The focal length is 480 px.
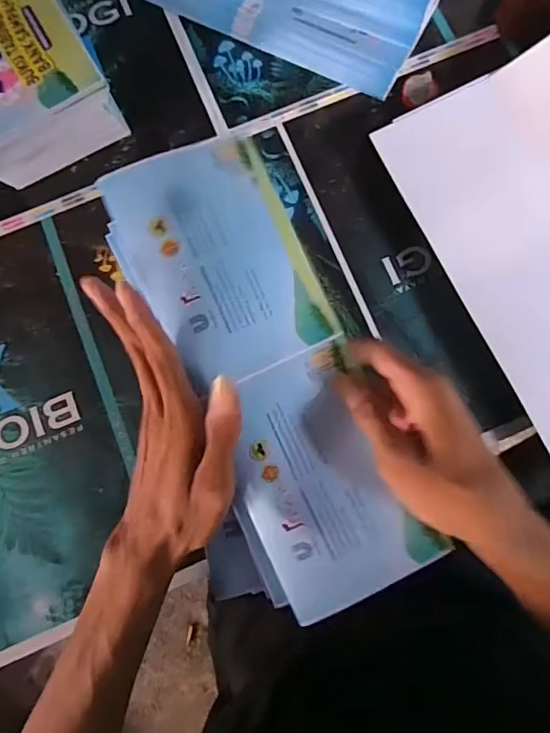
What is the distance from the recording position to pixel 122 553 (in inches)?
12.52

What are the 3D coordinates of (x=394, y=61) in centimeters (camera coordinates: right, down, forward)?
(10.5, -26.7, 38.4)

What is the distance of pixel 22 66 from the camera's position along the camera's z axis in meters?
0.35

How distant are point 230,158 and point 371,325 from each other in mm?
167

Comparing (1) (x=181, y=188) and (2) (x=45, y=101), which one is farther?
(2) (x=45, y=101)

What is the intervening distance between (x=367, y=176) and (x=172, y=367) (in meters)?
0.23

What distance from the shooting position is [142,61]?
0.41 meters

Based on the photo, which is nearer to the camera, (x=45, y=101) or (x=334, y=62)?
(x=45, y=101)

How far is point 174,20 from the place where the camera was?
0.41 metres

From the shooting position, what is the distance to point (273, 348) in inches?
12.16

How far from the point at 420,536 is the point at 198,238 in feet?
0.76

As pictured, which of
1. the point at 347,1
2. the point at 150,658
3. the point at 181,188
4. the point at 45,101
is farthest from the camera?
the point at 150,658

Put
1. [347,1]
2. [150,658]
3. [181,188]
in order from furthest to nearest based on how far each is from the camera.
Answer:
[150,658] > [347,1] > [181,188]

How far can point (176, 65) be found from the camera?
41.0cm

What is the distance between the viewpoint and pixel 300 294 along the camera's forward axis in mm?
317

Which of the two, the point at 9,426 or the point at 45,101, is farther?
the point at 9,426

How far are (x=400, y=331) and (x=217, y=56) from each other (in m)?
0.30

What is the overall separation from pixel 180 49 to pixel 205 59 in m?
0.03

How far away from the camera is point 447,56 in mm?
387

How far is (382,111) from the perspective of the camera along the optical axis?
39.1cm

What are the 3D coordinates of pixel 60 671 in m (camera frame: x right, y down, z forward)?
(-0.130, 0.184, 0.320)

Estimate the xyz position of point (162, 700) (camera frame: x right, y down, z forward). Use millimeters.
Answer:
(-242, 728, 1149)

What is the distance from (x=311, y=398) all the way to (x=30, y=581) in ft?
0.84
